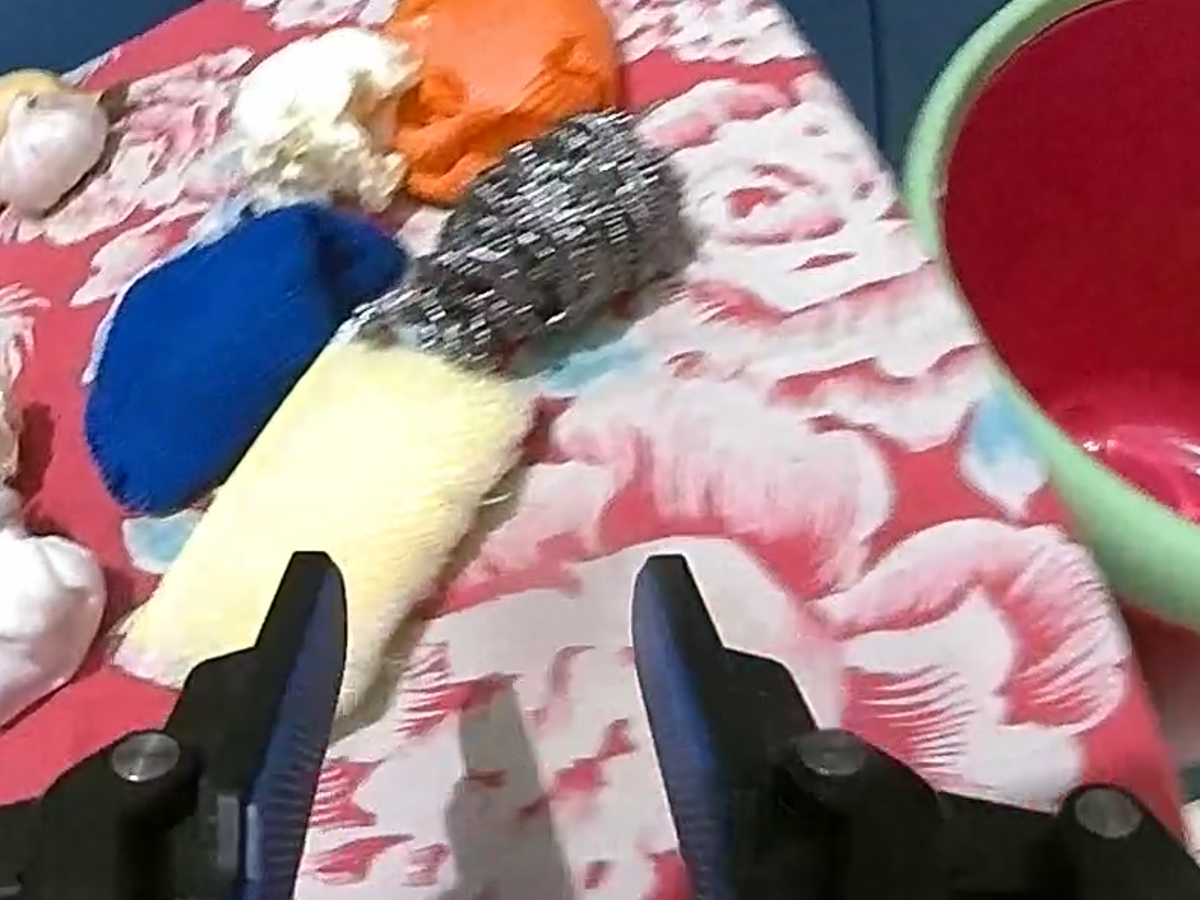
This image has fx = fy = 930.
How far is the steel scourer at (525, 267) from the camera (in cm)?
20.7
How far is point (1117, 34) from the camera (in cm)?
26.4
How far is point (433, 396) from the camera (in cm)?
18.8
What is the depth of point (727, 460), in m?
0.18
